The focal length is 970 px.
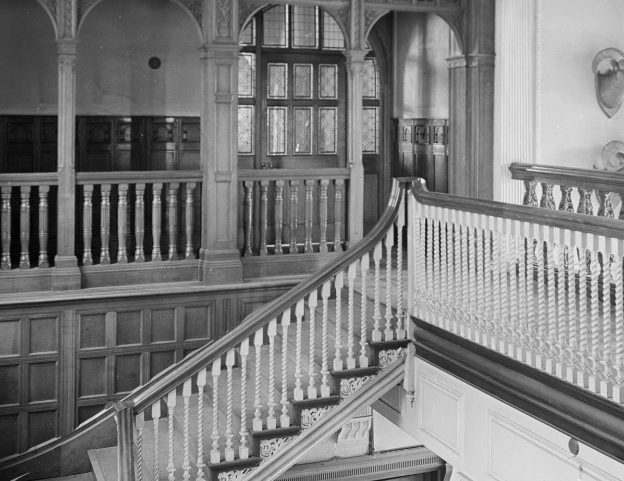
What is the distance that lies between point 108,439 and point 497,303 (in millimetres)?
3655

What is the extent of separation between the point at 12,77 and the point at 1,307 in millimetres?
2616

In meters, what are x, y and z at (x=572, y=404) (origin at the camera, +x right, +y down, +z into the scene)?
(1.41, 0.88, 5.14)

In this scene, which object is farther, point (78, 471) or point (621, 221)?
point (78, 471)

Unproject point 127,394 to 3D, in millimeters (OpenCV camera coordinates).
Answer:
(-1464, 1229, 7804)

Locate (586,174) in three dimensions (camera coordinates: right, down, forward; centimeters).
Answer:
(220, -53, 767)

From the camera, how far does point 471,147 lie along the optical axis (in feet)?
29.8

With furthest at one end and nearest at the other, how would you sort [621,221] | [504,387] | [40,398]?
[40,398] → [504,387] → [621,221]

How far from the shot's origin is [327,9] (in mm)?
8659

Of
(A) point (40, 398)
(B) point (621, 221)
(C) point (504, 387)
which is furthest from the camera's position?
(A) point (40, 398)

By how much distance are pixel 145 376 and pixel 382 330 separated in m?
2.24

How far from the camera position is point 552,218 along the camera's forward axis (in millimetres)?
5285

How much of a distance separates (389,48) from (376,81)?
0.39m

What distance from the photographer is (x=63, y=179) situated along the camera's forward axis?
311 inches

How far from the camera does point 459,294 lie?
6.38 meters

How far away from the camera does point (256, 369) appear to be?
6505 millimetres

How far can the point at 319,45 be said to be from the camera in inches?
412

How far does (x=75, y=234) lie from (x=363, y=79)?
3755mm

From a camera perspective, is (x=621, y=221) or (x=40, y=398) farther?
(x=40, y=398)

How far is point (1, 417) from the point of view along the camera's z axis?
780cm

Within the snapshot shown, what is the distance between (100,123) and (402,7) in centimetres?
314

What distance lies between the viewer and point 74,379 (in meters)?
7.96

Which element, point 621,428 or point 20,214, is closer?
point 621,428
